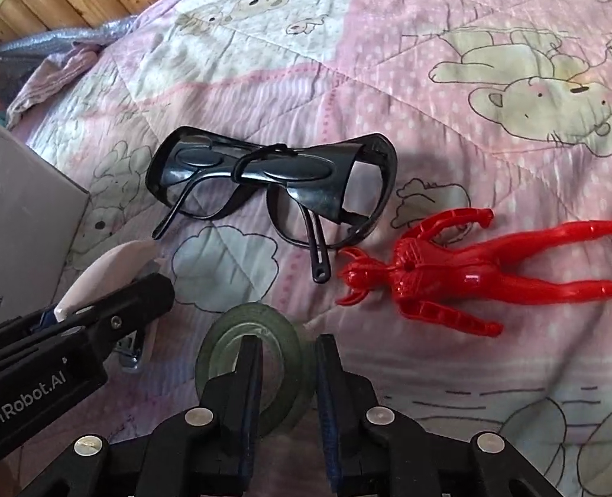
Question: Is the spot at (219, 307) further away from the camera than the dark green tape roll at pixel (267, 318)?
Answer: Yes.

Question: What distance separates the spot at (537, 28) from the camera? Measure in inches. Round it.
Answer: About 7 in.

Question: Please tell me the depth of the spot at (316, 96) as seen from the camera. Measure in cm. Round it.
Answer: About 20 cm.

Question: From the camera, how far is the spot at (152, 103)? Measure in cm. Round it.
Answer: About 28 cm.

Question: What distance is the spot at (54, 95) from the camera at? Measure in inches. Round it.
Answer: About 17 in.

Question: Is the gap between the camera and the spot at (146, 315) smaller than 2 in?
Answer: No.

